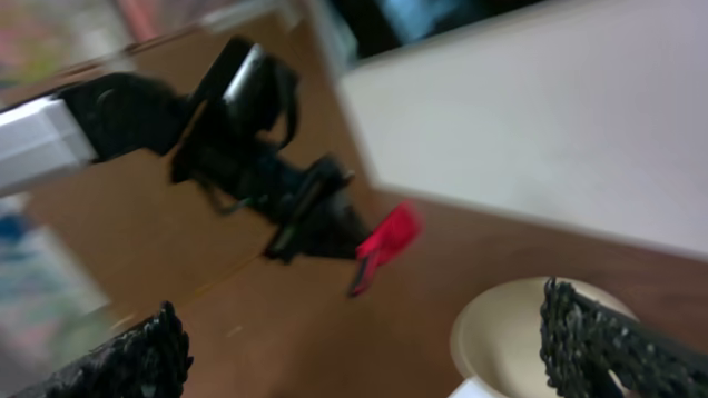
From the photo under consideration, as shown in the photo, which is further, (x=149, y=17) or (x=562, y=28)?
(x=149, y=17)

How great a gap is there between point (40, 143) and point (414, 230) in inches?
11.75

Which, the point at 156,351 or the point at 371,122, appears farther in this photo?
the point at 371,122

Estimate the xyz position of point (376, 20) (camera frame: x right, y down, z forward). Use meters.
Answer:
(0.051, -0.397, 0.797)

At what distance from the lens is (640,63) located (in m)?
0.444

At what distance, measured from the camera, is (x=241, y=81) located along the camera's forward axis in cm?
28.9

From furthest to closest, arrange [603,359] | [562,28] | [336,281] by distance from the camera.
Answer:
[336,281], [562,28], [603,359]

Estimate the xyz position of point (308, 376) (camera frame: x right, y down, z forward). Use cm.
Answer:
(-7.1, 28.1, 56.9)

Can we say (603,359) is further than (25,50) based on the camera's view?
No

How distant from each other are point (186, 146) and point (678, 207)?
62.0 centimetres

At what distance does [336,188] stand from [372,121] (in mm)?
732

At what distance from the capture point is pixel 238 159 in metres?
0.303

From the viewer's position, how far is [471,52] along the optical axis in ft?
2.093

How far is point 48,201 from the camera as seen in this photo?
31.50 inches

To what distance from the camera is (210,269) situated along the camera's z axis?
978mm

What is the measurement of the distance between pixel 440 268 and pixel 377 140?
0.487 m

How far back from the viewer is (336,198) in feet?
1.019

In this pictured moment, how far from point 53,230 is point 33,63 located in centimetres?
37.4

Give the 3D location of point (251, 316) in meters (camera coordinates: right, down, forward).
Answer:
(-0.222, 0.253, 0.776)

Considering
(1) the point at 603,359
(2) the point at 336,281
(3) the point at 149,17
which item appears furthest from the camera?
(3) the point at 149,17

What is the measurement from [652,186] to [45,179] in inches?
27.38

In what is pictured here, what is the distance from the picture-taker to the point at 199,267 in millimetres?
965

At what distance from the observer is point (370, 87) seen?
0.943 metres
